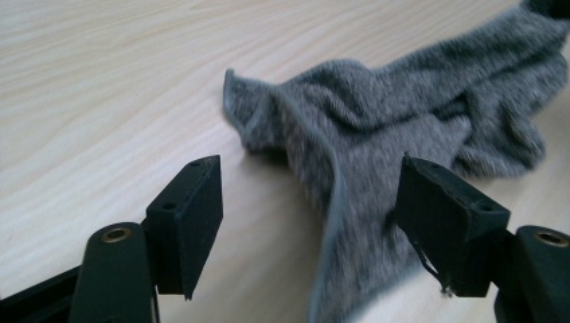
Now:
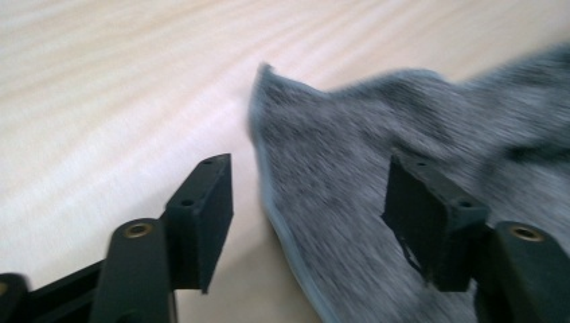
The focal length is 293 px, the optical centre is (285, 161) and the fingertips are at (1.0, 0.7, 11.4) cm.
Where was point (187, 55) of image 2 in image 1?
[154, 66]
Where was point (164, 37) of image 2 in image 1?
[135, 52]
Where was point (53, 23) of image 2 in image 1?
[41, 41]
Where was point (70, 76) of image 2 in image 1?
[54, 81]
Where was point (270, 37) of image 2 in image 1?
[223, 51]
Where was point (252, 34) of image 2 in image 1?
[208, 50]
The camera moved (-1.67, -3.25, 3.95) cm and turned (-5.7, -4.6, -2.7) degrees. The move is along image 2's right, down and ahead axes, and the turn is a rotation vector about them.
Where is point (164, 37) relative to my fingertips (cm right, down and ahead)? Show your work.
In image 1: (135, 52)
Lens distortion: small
Without the rotation = (135, 52) rotated by (5.7, 4.6, 2.7) degrees = (164, 16)
Parallax in y = 16 - 37 = -21 px
Pixels from centre = 16 - 161 = -145 px
Depth = (focal length · move down - pixels from centre · move ahead) / parallax = (293 · (-3.25) - (-145) · 3.95) / (-21) = (-952.25 - (-572.75)) / (-21) = -379.5 / (-21) = 18.1 cm
Right of the camera = (x - centre x) · depth / focal length = (164 - 285) · 18.1 / 293 = -7.5 cm
Down from the camera = (y - centre y) · depth / focal length = (37 - 161) · 18.1 / 293 = -7.7 cm
Offset = (right, down, depth) - fingertips = (-7.5, -7.7, 18.1) - (1.0, 0.7, 11.4) = (-8.5, -8.4, 6.7) cm
Would the fingertips close on that exact spot? no
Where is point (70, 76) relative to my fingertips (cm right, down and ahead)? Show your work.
In image 1: (54, 81)
Lens distortion: small
Without the rotation = (54, 81) rotated by (5.7, 4.6, 2.7) degrees = (88, 44)
Parallax in y = 44 - 76 = -32 px
Pixels from centre = 44 - 161 = -117 px
Depth = (focal length · move down - pixels from centre · move ahead) / parallax = (293 · (-3.25) - (-117) · 3.95) / (-32) = (-952.25 - (-462.15)) / (-32) = -490.1 / (-32) = 15.3 cm
Right of the camera = (x - centre x) · depth / focal length = (70 - 285) · 15.3 / 293 = -11.2 cm
Down from the camera = (y - centre y) · depth / focal length = (76 - 161) · 15.3 / 293 = -4.4 cm
Offset = (right, down, depth) - fingertips = (-11.2, -4.4, 15.3) - (1.0, 0.7, 11.4) = (-12.2, -5.1, 3.9) cm
Would the fingertips close on that exact spot? no
